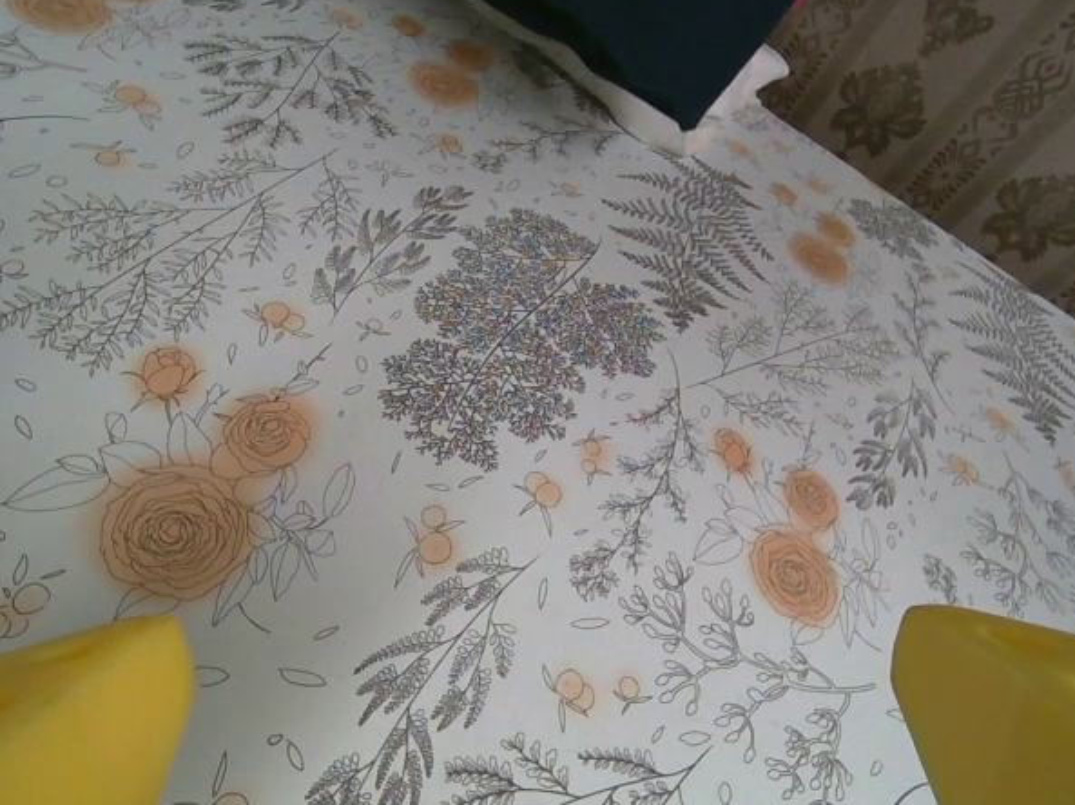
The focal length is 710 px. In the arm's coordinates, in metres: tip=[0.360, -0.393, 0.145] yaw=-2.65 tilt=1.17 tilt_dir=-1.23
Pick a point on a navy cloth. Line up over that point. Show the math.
Navy cloth: at (664, 22)
Going straight down, the gripper lands at: (388, 804)
Offset right in the image ≈ 0.074 m
Offset up in the image ≈ 0.299 m
Image right, in the arm's axes = (cos(yaw), sin(yaw)) = (cos(-2.65), sin(-2.65)) = (-0.882, -0.472)
Image up, in the arm's axes = (-sin(yaw), cos(yaw)) = (0.472, -0.882)
Move = offset right × image right + offset up × image up = 0.074 × (-0.882, -0.472) + 0.299 × (0.472, -0.882) = (0.076, -0.299) m
Goal = tip + move = (0.360, -0.393) + (0.076, -0.299) = (0.436, -0.692) m
Length of the move = √(0.076² + (-0.299)²) = 0.309 m
Lined up already (within 0.02 m)? 0.309 ≥ 0.02, so no
